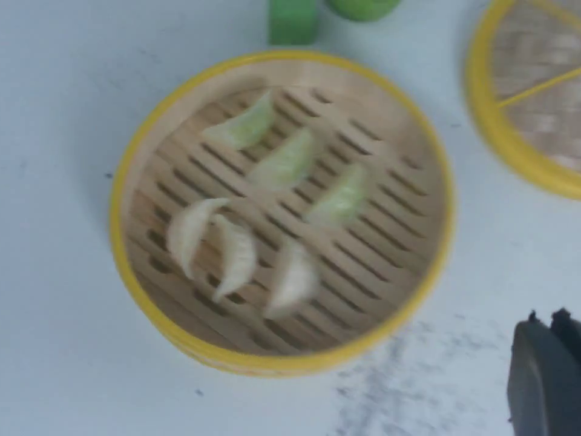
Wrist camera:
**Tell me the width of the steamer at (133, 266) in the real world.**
Looks like 23.0 cm.

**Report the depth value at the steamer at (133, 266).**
Close to 36.8 cm.

